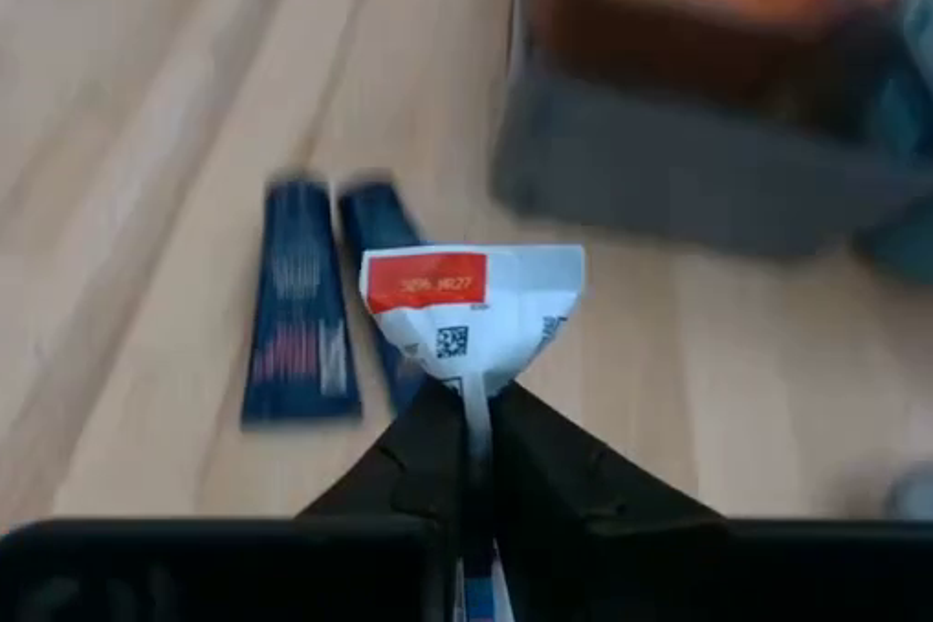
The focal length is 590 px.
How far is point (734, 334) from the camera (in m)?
0.277
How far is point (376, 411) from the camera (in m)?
0.233
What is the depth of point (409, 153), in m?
0.308
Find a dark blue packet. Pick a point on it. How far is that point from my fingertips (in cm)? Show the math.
Where the fingertips would meet: at (466, 395), depth: about 10.9 cm
Dark blue packet: at (301, 375), depth: about 22.6 cm
Forward = object depth - fingertip depth = 22.6 - 10.9 = 11.7 cm
Right of the fingertips: about -5.1 cm
Down from the fingertips: about 1.2 cm
Distance = sqrt(forward^2 + right^2 + down^2) = sqrt(11.7^2 + (-5.1)^2 + 1.2^2) = 12.8 cm
